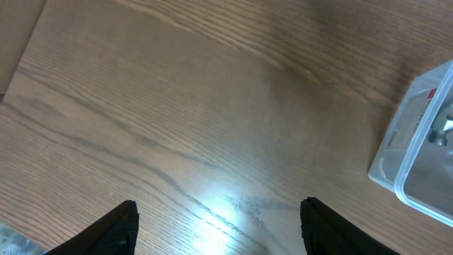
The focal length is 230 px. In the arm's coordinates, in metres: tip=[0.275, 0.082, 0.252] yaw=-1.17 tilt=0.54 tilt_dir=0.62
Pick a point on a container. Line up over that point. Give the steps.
Container: pixel (420, 181)
Going straight down, the gripper lands at: (248, 162)
Offset right in the picture ≈ 0.241 m
Offset up in the picture ≈ -0.021 m
Picture right, in the arm's axes = (cos(yaw), sin(yaw)) = (cos(-1.17), sin(-1.17)) = (0.390, -0.921)
Picture up, in the arm's axes = (-sin(yaw), cos(yaw)) = (0.921, 0.390)
Move = offset right · picture right + offset up · picture up = 0.241 · (0.390, -0.921) + (-0.021) · (0.921, 0.390) = (0.075, -0.230) m
Goal = tip + move = (0.275, 0.082) + (0.075, -0.230) = (0.350, -0.148) m
Distance to move = √(0.075² + (-0.230)²) = 0.242 m
Lined up already (within 0.02 m)? 0.242 ≥ 0.02, so no
